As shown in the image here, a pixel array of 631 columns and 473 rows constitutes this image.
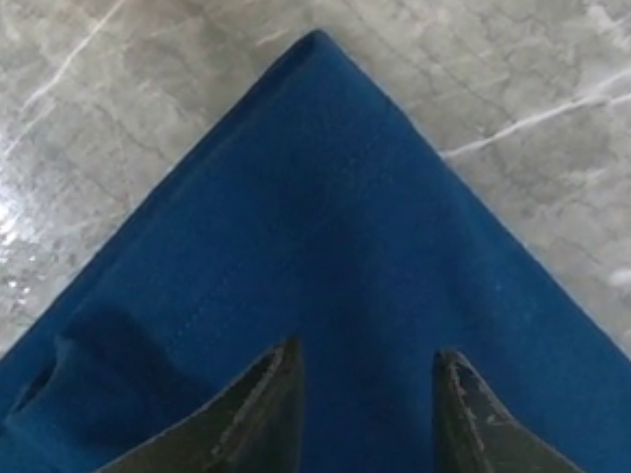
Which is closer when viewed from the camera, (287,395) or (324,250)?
(287,395)

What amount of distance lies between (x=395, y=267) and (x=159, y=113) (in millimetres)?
62

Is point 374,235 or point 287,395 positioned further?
point 374,235

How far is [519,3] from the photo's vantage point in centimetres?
17.6

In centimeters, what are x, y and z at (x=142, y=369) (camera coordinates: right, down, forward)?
(-3.7, 2.9, 18.9)

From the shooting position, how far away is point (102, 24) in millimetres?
165

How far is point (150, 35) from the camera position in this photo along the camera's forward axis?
0.167m

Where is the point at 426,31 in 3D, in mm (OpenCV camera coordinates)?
(23, -42, 175)

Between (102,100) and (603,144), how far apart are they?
0.107 m

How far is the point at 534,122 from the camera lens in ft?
0.602

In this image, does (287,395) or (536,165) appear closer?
(287,395)

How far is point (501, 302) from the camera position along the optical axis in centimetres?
19.5

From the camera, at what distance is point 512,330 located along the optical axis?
0.199 m

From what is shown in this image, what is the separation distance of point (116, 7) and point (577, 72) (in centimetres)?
9.6

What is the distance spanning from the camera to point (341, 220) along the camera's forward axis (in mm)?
190

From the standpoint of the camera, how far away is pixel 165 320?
0.613 feet

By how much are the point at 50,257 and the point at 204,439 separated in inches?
3.41

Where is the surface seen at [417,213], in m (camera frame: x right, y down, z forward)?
(0.023, -0.005, 0.188)

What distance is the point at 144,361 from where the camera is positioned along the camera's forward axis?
18.8 cm

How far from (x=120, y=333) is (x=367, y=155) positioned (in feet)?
0.213

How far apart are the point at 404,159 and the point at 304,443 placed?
0.070m
